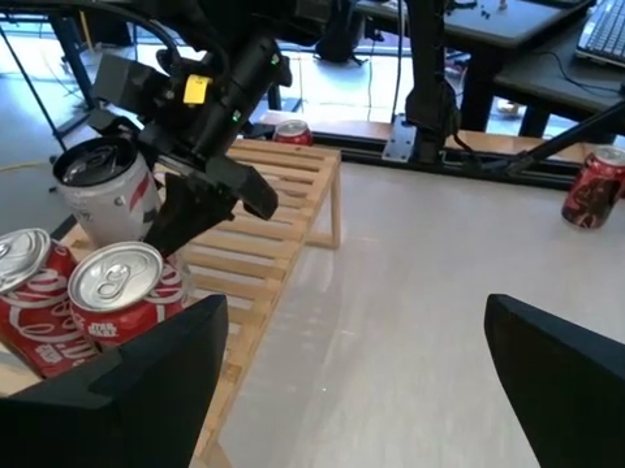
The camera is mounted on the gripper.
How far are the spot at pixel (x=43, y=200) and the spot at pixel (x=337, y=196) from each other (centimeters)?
Estimated: 206.7 centimeters.
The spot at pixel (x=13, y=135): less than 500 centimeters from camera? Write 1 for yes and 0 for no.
1
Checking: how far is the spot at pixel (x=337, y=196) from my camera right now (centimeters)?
Its depth is about 60.0 centimeters.
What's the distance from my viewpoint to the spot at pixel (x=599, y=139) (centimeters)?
Close to 82.1 centimeters.
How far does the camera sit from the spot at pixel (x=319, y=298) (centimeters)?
Somewhere near 59.3 centimeters.
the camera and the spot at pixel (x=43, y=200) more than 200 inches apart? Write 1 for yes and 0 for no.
0
